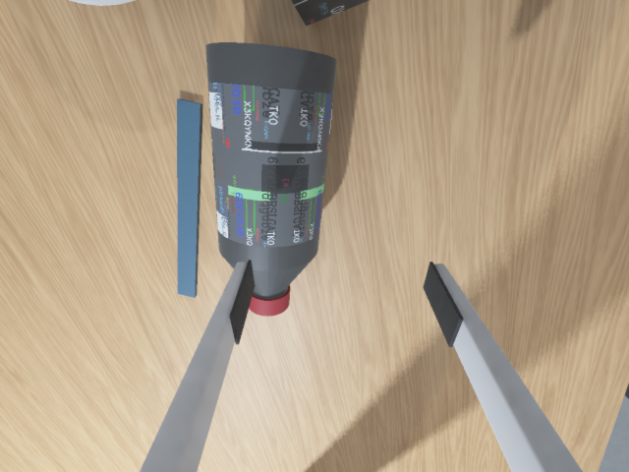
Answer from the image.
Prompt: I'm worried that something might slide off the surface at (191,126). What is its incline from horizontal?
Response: 0 deg

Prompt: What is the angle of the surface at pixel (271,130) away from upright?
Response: 76 deg

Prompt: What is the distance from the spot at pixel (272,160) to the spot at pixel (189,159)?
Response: 9.5 centimetres

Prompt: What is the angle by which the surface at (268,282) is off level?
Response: 34 deg

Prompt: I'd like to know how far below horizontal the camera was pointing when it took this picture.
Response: 64 deg

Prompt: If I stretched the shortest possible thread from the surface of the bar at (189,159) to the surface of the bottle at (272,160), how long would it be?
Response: 2.8 centimetres

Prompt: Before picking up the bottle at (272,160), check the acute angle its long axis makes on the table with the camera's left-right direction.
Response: 85 deg

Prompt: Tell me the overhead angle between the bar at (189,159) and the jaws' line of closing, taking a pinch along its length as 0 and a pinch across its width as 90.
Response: 79 deg

